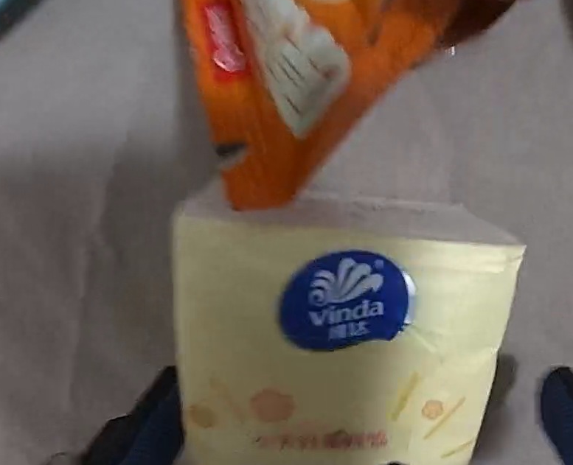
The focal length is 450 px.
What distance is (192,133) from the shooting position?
13.2 centimetres

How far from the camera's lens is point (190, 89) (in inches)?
5.11

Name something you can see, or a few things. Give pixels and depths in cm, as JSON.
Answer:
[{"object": "yellow tissue pack", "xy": [348, 375], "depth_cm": 8.1}]

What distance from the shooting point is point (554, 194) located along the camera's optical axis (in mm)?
127

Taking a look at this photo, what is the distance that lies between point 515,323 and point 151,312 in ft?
0.399

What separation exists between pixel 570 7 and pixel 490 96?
4.6 centimetres

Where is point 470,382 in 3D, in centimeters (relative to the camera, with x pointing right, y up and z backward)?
(3.6, -3.0, -8.2)

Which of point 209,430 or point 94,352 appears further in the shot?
point 94,352

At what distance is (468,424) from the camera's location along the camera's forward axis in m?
0.084

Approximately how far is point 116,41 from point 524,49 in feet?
0.422

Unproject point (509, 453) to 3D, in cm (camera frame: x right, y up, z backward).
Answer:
(8.5, -8.8, -14.6)

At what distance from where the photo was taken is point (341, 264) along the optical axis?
0.252 ft

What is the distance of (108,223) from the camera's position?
0.139 m

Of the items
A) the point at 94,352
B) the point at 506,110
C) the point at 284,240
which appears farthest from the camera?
the point at 94,352

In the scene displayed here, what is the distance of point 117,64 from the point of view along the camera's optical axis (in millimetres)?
130

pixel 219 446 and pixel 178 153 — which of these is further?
pixel 178 153

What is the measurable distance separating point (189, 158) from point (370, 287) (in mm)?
78

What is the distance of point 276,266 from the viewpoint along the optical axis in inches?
3.06
